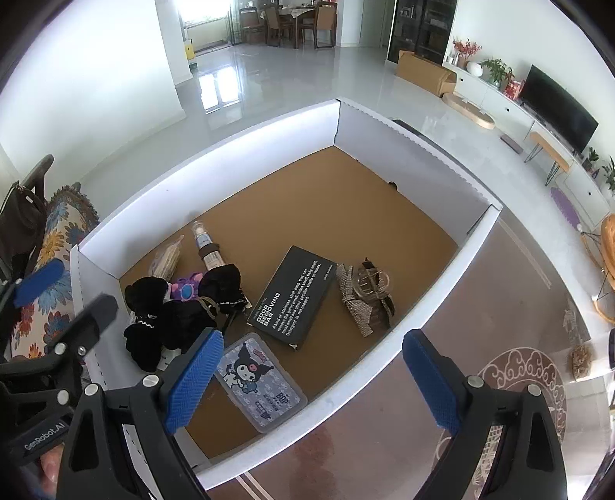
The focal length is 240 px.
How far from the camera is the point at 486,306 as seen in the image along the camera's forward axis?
0.266 metres

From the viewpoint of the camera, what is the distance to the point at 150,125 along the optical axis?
1.450m

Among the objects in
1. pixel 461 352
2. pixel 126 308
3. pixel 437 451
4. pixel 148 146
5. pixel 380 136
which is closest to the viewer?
pixel 437 451

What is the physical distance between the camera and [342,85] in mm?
1906

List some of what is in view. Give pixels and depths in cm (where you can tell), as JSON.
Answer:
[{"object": "patterned rug", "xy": [528, 382]}, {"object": "bottle", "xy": [206, 248], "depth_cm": 28.9}, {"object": "large white-walled box", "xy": [291, 127], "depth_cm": 33.5}, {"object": "box floor", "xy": [345, 192], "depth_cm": 36.7}, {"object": "glittery bow", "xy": [365, 297], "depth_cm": 24.5}, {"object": "purple toy", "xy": [185, 289], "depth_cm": 26.4}]

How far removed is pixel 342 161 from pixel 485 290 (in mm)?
321

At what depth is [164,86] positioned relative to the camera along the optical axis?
4.188 ft

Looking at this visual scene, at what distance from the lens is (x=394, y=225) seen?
1.102ft

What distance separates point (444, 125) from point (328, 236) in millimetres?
1951

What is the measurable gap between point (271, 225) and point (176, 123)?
1992mm

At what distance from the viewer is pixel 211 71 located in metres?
2.367

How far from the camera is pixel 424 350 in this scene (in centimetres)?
8.3

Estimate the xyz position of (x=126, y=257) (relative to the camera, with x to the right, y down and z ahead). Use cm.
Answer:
(-26.8, 0.6, 27.9)

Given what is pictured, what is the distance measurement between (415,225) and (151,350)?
1.277 feet

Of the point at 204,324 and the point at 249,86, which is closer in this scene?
the point at 204,324

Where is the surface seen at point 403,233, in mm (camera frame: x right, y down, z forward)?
(140, -26, 329)

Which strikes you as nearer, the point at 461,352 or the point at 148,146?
the point at 461,352

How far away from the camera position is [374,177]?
1.271 feet
